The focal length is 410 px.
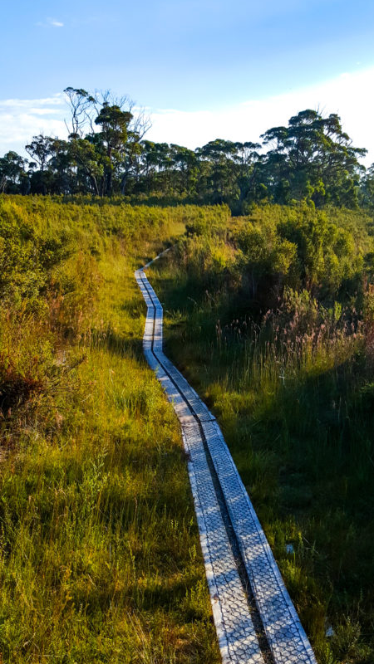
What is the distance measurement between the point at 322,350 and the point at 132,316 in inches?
217

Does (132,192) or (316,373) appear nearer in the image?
(316,373)

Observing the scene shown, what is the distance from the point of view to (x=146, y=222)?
2319 centimetres

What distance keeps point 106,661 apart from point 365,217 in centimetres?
3426

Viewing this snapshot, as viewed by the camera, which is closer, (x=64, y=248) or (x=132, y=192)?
(x=64, y=248)

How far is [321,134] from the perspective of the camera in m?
38.9

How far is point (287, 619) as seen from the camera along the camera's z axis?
239 cm

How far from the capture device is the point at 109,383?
541 centimetres

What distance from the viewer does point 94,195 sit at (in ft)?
135

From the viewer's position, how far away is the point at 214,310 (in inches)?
361

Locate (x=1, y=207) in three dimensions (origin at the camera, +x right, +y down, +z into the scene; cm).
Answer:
(-352, -237, 781)

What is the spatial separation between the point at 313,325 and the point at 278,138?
40.8m

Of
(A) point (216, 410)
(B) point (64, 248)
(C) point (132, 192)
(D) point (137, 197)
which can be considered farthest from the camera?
(C) point (132, 192)

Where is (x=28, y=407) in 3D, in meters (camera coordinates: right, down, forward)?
(-1.49, 0.70, 3.96)

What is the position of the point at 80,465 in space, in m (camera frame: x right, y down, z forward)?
(-0.91, 1.13, 3.59)

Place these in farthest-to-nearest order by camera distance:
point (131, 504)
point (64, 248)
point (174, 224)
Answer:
point (174, 224)
point (64, 248)
point (131, 504)

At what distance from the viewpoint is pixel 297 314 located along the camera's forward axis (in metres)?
6.48

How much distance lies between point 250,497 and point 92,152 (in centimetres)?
4112

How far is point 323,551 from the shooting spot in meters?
2.97

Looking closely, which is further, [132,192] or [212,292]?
[132,192]

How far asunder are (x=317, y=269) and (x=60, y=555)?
7506 millimetres

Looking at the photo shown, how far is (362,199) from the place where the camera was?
40612 mm

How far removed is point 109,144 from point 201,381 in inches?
1612
